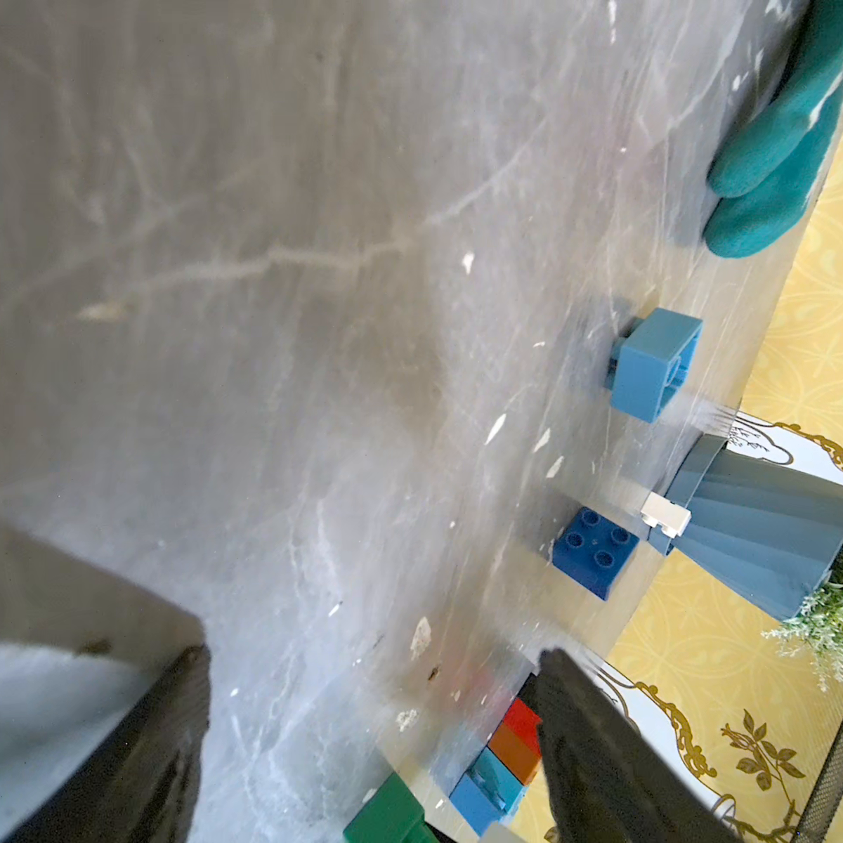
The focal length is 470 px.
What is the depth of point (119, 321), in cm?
6.2
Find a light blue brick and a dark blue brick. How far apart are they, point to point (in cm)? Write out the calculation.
Light blue brick: pixel (652, 364), depth ≈ 18.7 cm
Dark blue brick: pixel (593, 548), depth ≈ 25.2 cm
Difference across the image ≈ 8.7 cm
Depth difference = 25.2 - 18.7 = 6.5 cm
Distance = sqrt(difference across the image^2 + depth difference^2) = sqrt(8.7^2 + 6.5^2) = 10.9 cm
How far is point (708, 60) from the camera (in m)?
0.155
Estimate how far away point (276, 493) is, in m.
0.094
